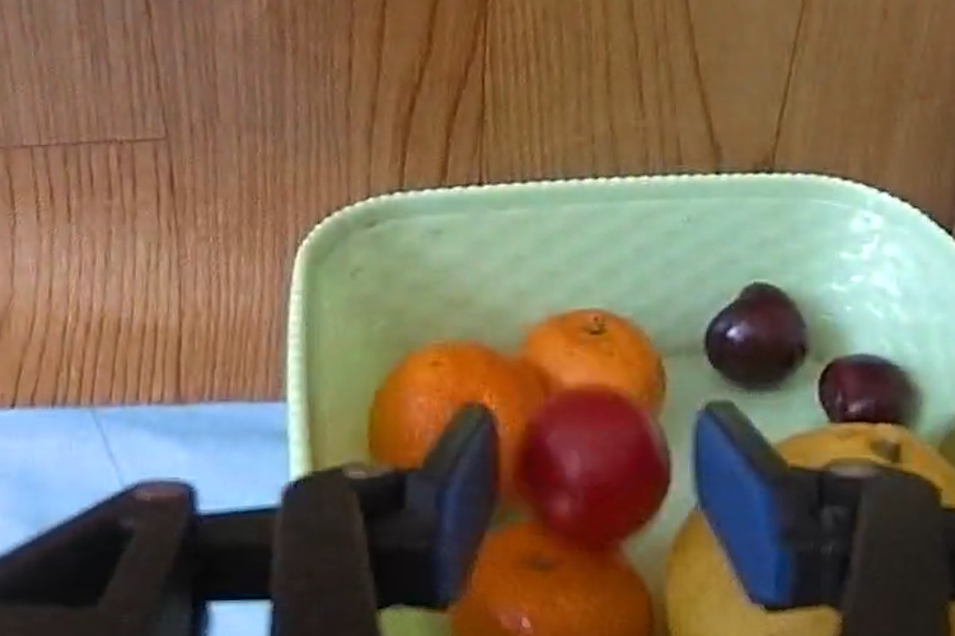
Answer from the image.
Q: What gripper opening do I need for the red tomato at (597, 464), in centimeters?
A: 2.4
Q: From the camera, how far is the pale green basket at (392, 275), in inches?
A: 9.2
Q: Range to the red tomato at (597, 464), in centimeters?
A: 14.2
